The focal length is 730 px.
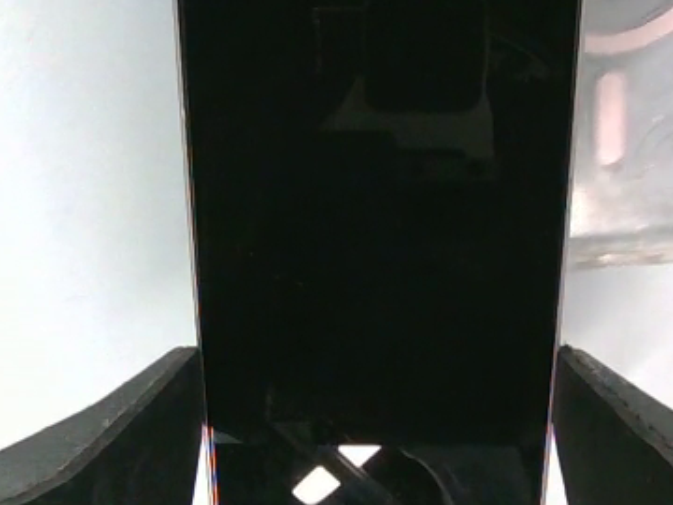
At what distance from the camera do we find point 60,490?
0.270 ft

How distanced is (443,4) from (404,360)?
0.069 metres

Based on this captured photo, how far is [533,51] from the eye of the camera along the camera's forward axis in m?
0.131

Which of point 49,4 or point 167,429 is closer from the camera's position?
point 167,429

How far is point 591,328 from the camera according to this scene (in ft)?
0.604

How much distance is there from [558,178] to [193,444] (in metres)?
0.084

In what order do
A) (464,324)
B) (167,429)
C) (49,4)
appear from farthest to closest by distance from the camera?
(49,4) → (464,324) → (167,429)

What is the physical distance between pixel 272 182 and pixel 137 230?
0.060 metres

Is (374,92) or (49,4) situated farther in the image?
(49,4)

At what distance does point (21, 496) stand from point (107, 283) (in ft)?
0.387

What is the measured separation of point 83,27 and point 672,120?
0.138 metres

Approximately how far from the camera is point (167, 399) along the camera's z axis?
121mm

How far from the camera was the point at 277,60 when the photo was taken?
5.28 inches

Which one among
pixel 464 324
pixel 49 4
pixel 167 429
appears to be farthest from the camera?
pixel 49 4

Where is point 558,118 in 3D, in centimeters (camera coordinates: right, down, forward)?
(4.1, -2.5, 13.5)

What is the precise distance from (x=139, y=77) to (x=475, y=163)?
85 mm

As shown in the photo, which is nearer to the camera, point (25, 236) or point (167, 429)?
point (167, 429)

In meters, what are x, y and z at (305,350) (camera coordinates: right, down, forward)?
(-0.006, 0.020, 0.150)

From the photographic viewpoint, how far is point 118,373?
198 millimetres

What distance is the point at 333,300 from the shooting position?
0.147 metres

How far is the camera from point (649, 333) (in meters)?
0.183

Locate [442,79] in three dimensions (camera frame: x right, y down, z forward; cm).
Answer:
(1.9, -3.2, 13.3)

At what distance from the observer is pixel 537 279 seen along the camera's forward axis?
0.143 m
